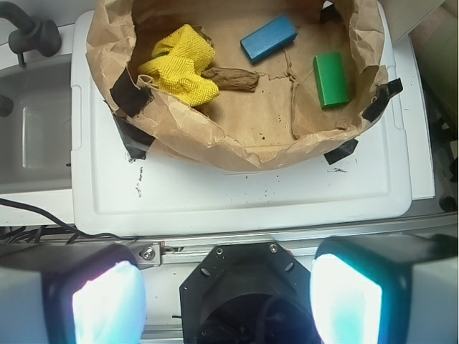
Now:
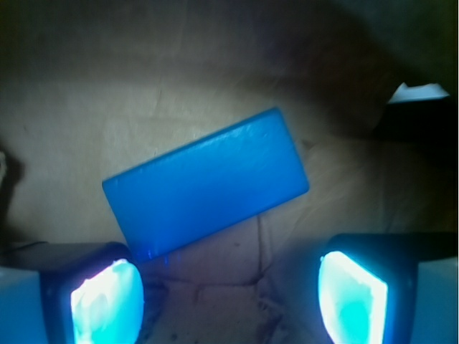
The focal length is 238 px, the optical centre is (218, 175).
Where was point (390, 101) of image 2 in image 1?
[322, 8]
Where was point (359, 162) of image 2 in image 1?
[316, 31]
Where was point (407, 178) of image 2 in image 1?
[333, 31]
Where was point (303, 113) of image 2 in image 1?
[294, 18]
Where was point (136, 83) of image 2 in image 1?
[242, 17]
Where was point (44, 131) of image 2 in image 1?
[216, 34]
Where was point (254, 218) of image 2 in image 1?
[282, 50]
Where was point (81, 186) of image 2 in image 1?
[229, 48]
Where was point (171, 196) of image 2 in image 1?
[258, 40]
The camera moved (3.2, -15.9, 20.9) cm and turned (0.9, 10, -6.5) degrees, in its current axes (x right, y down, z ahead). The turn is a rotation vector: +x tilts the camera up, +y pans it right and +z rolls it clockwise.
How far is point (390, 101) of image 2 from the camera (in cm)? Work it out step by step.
In image 1: (322, 8)
Lens distortion: too large to triangulate
Depth by eye ≈ 9.0 cm
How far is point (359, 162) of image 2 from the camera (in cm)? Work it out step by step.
In image 1: (316, 31)
Lens distortion: too large to triangulate
Depth by eye ≈ 9.9 cm
